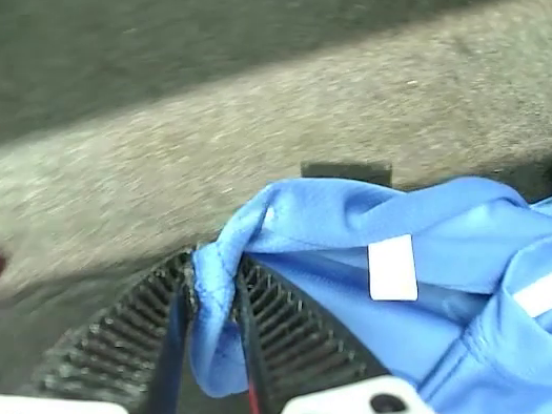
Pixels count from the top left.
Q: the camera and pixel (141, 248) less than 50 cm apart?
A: Yes
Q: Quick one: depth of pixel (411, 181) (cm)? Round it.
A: ~20 cm
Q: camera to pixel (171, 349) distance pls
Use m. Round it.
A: ~0.10 m
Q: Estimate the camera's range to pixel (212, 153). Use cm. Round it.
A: ~19 cm
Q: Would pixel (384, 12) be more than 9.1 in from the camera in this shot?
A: No
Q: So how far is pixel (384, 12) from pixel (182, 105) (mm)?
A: ~82 mm
